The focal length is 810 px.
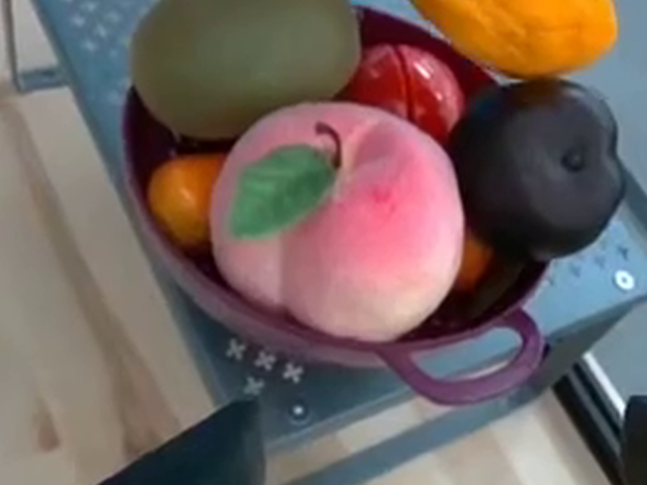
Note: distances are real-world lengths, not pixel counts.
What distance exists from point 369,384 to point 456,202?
0.103 metres

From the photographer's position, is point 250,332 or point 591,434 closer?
point 250,332

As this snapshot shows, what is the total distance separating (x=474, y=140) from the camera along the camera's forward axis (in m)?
0.249

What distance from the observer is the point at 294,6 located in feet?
0.804

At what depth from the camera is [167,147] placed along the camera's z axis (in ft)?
0.895

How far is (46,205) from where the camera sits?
48.0 centimetres

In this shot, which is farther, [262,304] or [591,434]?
[591,434]

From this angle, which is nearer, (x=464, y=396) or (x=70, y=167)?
(x=464, y=396)

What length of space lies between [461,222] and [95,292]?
11.04 inches

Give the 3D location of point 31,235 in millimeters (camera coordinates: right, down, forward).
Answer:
(-161, -3, 466)

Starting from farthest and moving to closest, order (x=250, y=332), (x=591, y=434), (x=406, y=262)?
(x=591, y=434) → (x=250, y=332) → (x=406, y=262)

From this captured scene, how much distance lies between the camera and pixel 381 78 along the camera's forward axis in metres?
0.291

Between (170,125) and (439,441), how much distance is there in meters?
0.269

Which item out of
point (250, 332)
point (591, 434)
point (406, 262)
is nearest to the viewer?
point (406, 262)

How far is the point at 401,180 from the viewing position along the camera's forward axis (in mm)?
220

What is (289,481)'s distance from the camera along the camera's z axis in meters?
0.416

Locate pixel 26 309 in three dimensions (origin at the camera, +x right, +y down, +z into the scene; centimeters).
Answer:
(-15.6, 3.6, 43.9)

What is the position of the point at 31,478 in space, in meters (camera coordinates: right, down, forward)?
(-0.139, 0.113, 0.390)

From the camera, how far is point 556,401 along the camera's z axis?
1.582ft

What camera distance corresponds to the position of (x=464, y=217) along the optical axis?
0.232 metres

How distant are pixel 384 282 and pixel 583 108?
84 mm

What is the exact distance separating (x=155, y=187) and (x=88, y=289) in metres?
0.221

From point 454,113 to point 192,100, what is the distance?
0.097m
